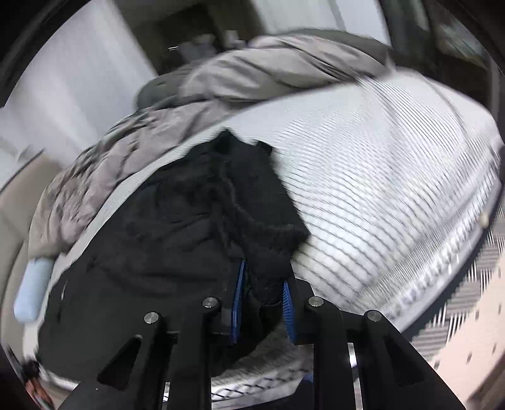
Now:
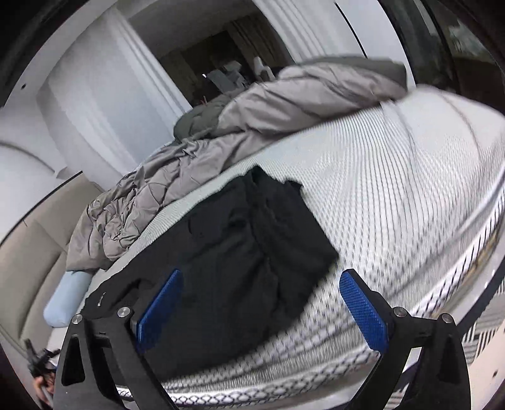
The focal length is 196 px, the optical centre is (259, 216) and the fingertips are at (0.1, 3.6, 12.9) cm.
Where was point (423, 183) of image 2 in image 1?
[409, 159]
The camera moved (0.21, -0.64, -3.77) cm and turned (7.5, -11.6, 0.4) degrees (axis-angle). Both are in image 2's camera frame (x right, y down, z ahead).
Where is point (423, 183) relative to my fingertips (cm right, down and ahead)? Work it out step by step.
Match in image 1: (409, 159)
Lens distortion: too large to triangulate
Depth by eye: about 17.7 cm
Right of the camera: about 20.5 cm
Down from the camera: about -4.1 cm
Offset = (right, down, depth) - fingertips = (20.5, -4.1, 17.7) - (0.1, 3.6, 12.9) = (20.4, -7.7, 4.8) cm
Between the fingers? no
